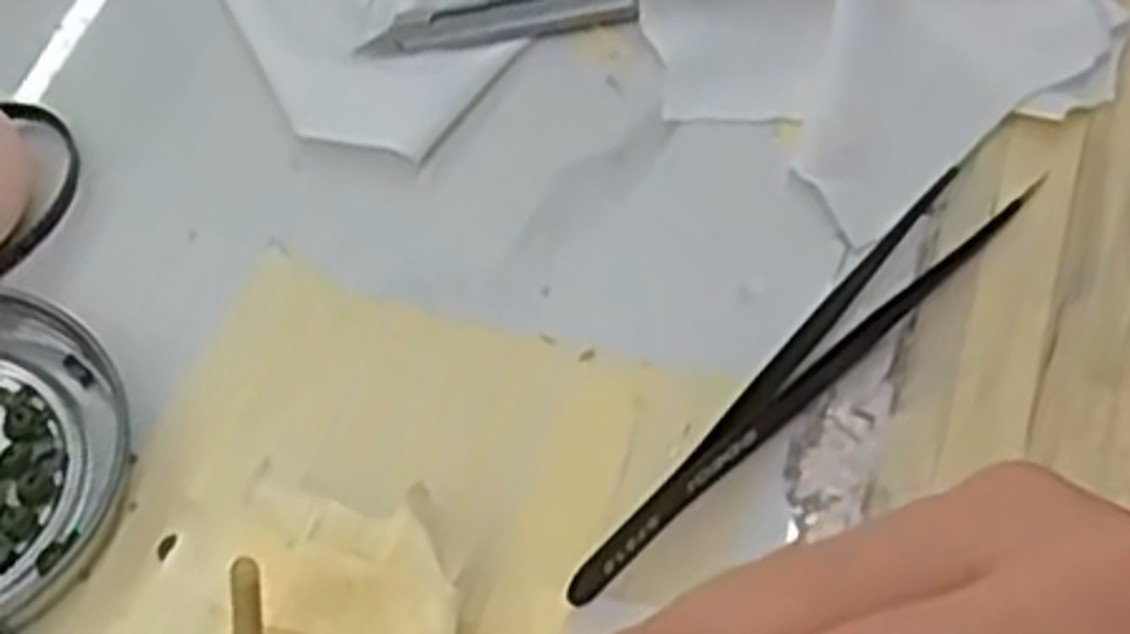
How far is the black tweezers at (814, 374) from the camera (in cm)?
28.1
